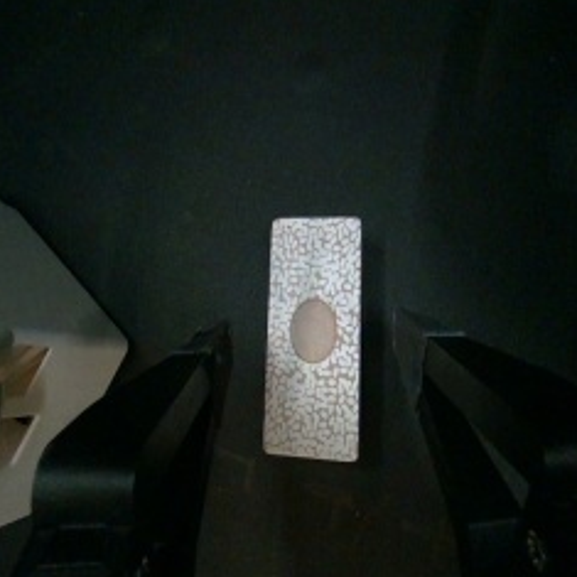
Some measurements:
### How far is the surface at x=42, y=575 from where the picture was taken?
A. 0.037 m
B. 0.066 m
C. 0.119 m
B

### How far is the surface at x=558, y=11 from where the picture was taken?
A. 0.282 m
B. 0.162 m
B

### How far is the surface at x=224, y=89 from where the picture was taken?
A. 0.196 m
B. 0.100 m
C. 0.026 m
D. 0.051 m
A

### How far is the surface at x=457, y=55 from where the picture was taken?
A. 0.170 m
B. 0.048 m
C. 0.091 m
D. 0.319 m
A

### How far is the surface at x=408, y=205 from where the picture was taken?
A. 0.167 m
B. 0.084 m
A

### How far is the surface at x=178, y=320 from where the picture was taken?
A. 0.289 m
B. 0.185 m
B

